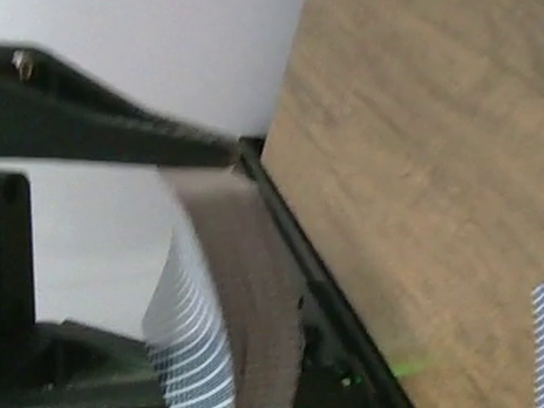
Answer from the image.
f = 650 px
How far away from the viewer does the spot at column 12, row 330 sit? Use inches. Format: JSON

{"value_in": 8}

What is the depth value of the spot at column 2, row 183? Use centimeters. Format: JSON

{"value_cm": 19}

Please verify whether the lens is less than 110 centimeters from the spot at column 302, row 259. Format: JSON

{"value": true}

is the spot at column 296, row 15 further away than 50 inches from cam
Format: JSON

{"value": false}

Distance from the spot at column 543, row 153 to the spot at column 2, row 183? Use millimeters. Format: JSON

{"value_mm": 217}

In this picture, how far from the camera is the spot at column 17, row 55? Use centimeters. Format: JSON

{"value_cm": 18}

